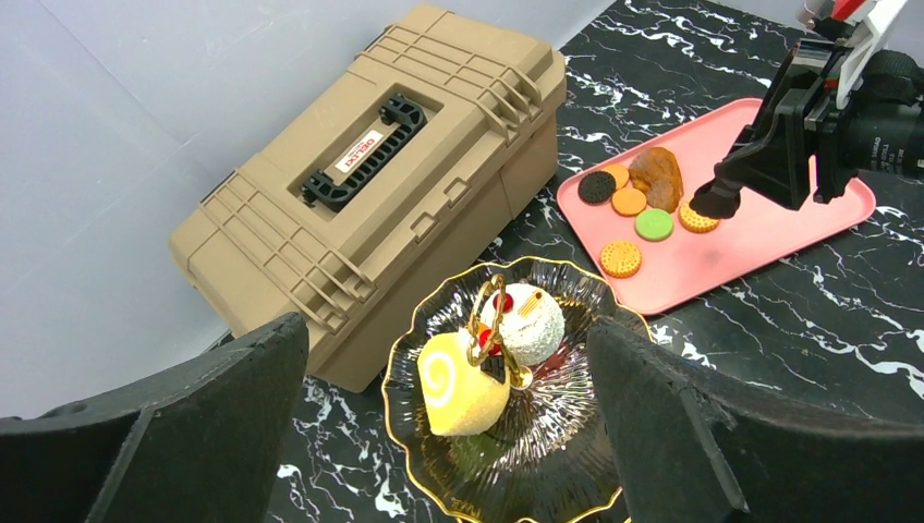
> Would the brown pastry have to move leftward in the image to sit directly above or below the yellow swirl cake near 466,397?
yes
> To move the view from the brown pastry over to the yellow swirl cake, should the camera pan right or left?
left
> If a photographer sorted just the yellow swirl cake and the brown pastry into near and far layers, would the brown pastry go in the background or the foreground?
the background
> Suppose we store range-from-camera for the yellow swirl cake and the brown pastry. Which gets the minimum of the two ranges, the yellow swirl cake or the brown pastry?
the yellow swirl cake
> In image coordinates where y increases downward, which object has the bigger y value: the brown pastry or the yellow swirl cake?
the yellow swirl cake
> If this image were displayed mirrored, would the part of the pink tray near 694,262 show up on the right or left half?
left
